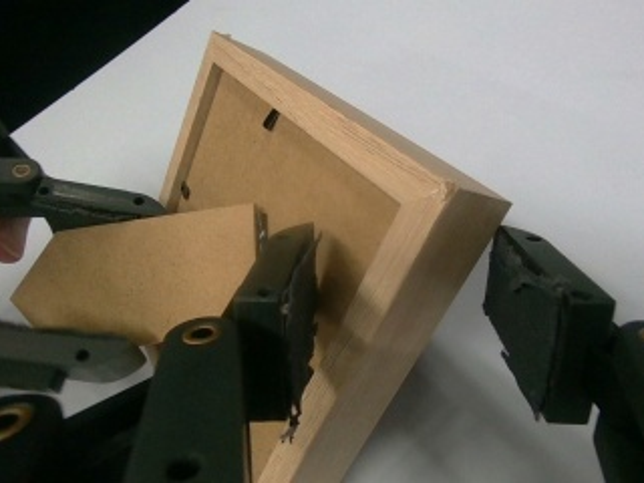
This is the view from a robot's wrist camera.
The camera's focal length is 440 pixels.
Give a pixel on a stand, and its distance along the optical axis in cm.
x=141, y=266, 13.2 centimetres
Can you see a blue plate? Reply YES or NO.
NO
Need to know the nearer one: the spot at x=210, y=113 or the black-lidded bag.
can't see any black-lidded bag
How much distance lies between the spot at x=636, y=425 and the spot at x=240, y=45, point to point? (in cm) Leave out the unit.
14.2
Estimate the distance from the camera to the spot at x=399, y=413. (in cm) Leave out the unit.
14.6
